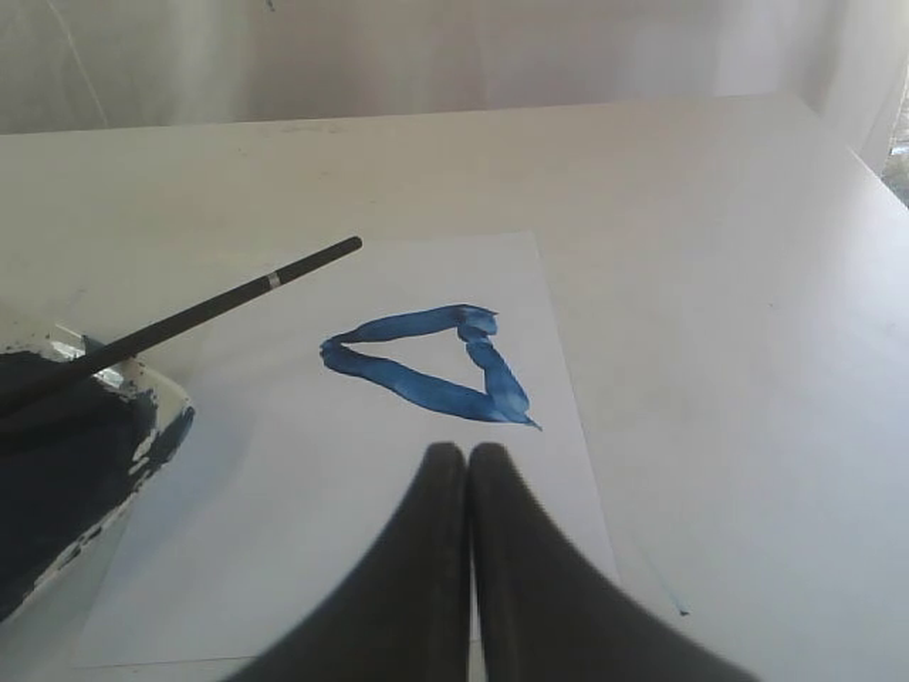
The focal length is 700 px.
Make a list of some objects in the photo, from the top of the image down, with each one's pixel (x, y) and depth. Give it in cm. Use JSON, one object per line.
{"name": "black stick", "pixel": [68, 372], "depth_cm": 36.7}
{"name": "white sheet of paper", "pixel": [289, 468], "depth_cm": 33.7}

